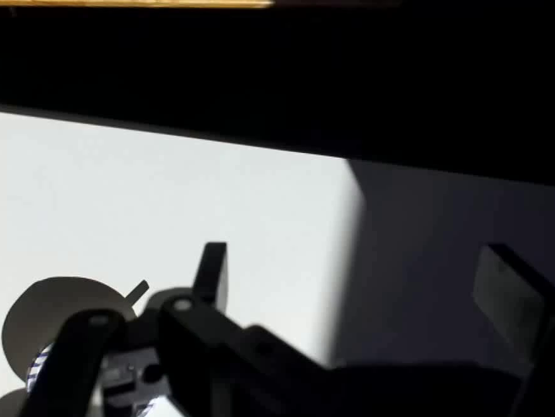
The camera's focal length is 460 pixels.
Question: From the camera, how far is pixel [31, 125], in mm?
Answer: 482 millimeters

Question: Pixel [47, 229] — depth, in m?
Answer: 0.508 meters

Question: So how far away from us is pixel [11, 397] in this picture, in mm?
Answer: 537 millimeters

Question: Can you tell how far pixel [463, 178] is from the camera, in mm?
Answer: 668 millimeters

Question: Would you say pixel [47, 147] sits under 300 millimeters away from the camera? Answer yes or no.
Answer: No

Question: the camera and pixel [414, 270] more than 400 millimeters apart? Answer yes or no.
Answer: Yes

